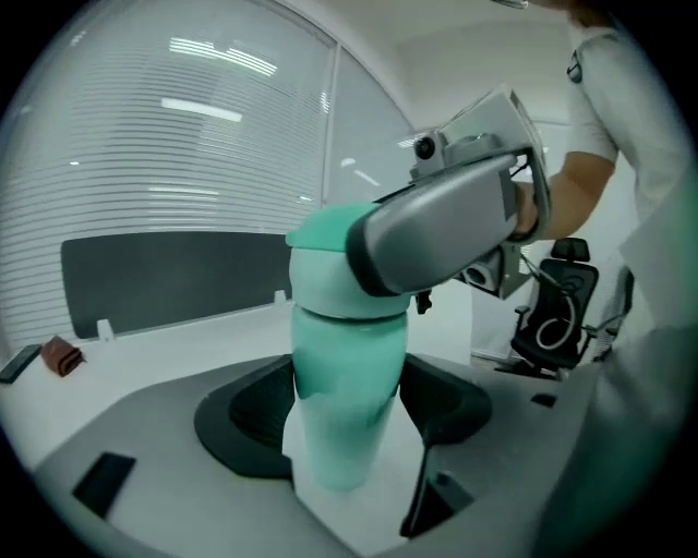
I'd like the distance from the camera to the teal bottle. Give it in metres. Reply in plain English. The teal bottle sits 0.063 m from the camera.
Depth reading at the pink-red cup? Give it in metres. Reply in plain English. I can't tell, because I don't see any pink-red cup.
